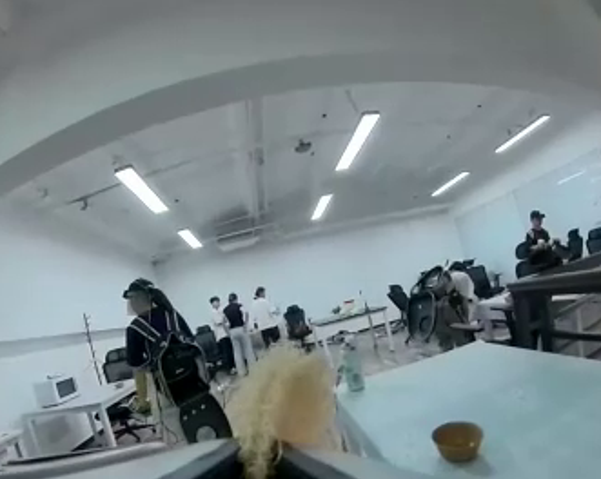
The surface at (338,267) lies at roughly 224.2 inches from the camera.
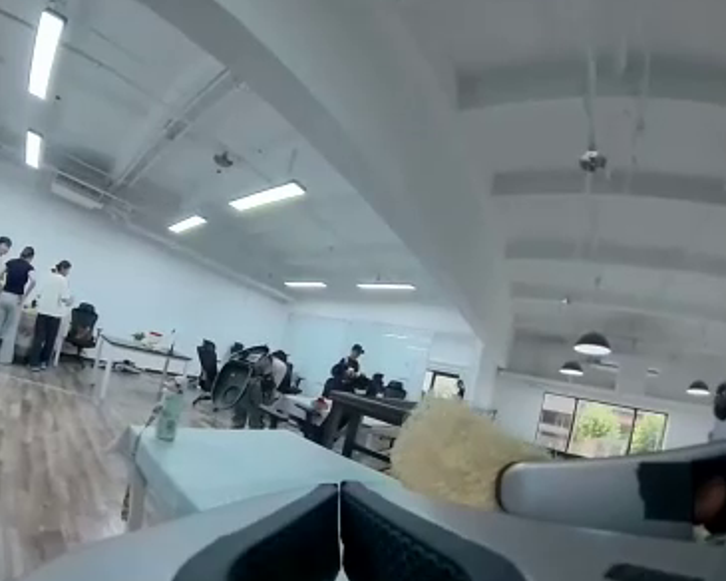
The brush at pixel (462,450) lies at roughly 5.2 inches from the camera.
